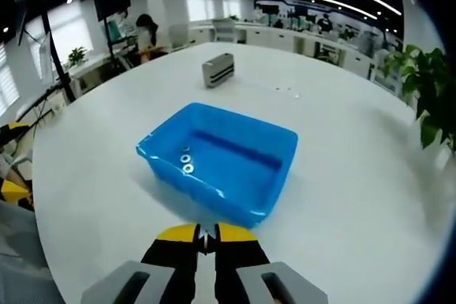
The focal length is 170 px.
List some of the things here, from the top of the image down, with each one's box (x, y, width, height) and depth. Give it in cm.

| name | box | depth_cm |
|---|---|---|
| black monitor | [261, 5, 18, 9] | 361.0 |
| gray mesh chair | [212, 18, 25, 25] | 237.9 |
| white cabinet | [246, 28, 25, 19] | 207.9 |
| white cabinet | [189, 28, 24, 17] | 281.6 |
| white cabinet | [270, 31, 25, 21] | 190.0 |
| green leafy plant | [68, 47, 19, 21] | 195.2 |
| blue plastic bin | [136, 103, 161, 124] | 22.5 |

